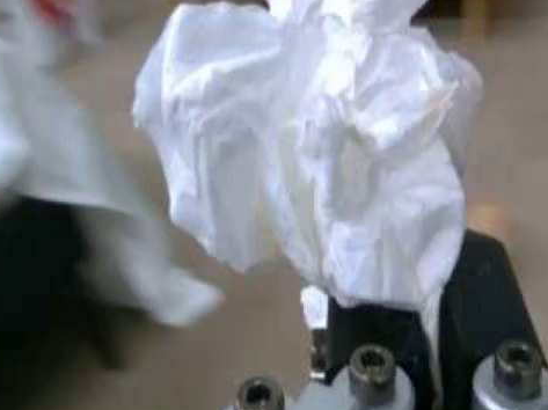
Query: The spot at pixel (71, 212): less than 200 cm from camera?
Result: Yes.
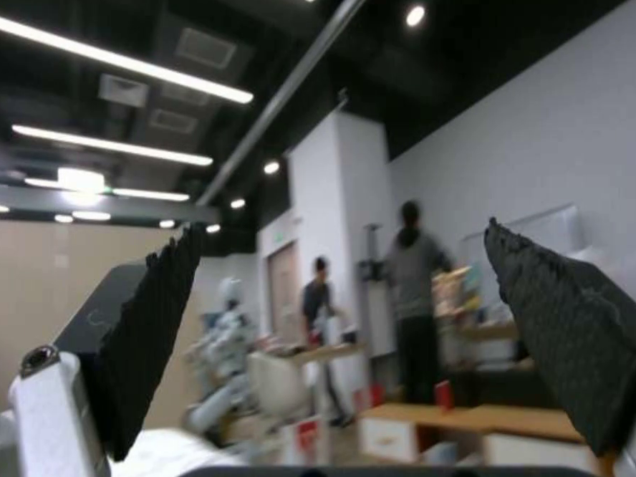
Query: The spot at pixel (435, 192): less than 300 cm from camera?
Result: No.
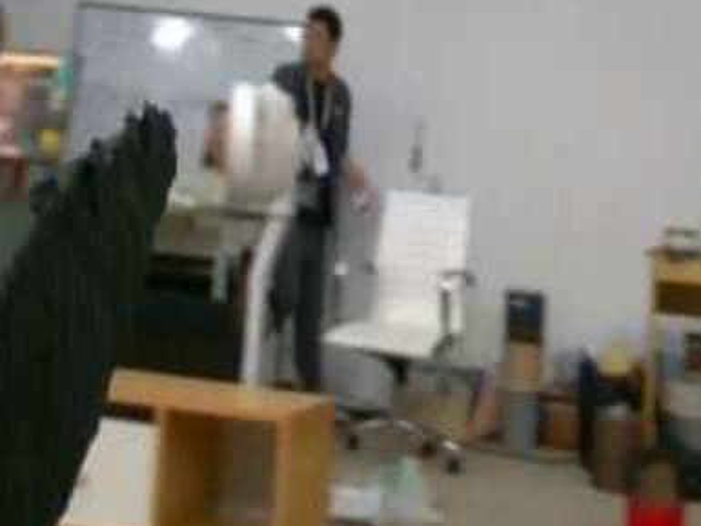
Query: The spot at pixel (558, 441): less than 600 cm from camera?
Result: Yes.
